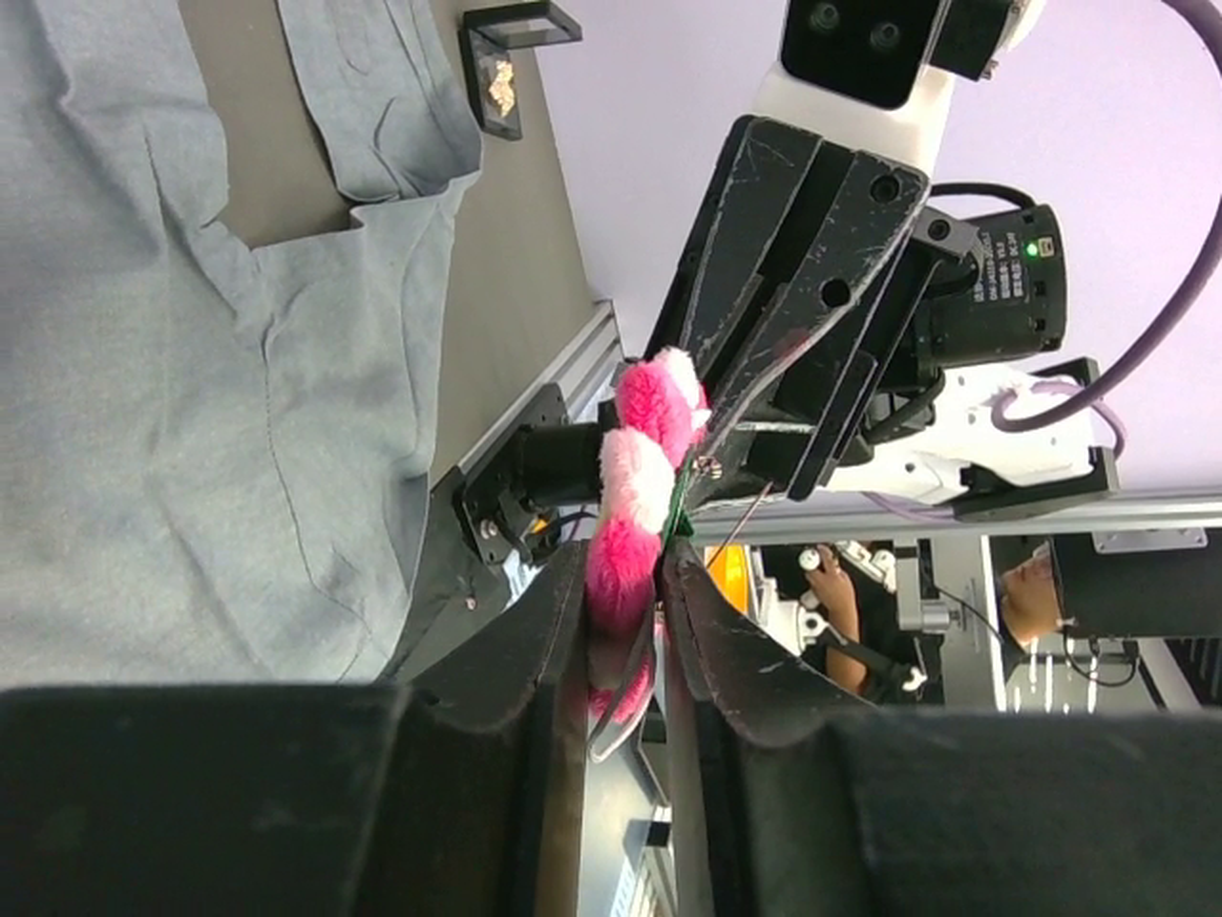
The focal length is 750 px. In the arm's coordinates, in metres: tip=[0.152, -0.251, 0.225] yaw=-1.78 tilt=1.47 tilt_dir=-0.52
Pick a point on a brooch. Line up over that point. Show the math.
Brooch: pixel (642, 476)
Spot straight below the gripper: left of the image
Gap right in the image ≈ -0.024 m (as if seen from straight overhead; perspective puts the point's pixel right of the landing spot)
Gap up in the image ≈ 0.007 m
Image right, in the arm's axes = (cos(yaw), sin(yaw)) = (cos(-1.78), sin(-1.78)) = (-0.208, -0.978)
Image up, in the arm's axes = (-sin(yaw), cos(yaw)) = (0.978, -0.208)
Move = gap right · image right + gap up · image up = -0.024 · (-0.208, -0.978) + 0.007 · (0.978, -0.208) = (0.012, 0.022) m
Target = tip + move = (0.152, -0.251) + (0.012, 0.022) = (0.164, -0.229) m
Distance to move = √(0.012² + 0.022²) = 0.025 m
Lined up already (within 0.02 m)? 0.025 ≥ 0.02, so no
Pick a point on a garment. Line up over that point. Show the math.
Garment: pixel (153, 342)
Spot straight below the gripper: left of the image
Gap right in the image ≈ 0.024 m
Gap up in the image ≈ 0.099 m
Image right, in the arm's axes = (cos(yaw), sin(yaw)) = (cos(-1.78), sin(-1.78)) = (-0.208, -0.978)
Image up, in the arm's axes = (-sin(yaw), cos(yaw)) = (0.978, -0.208)
Move = gap right · image right + gap up · image up = 0.024 · (-0.208, -0.978) + 0.099 · (0.978, -0.208) = (0.092, -0.044) m
Target = tip + move = (0.152, -0.251) + (0.092, -0.044) = (0.244, -0.295) m
Distance to move = √(0.092² + (-0.044)²) = 0.102 m
Lined up already (within 0.02 m)? 0.102 ≥ 0.02, so no
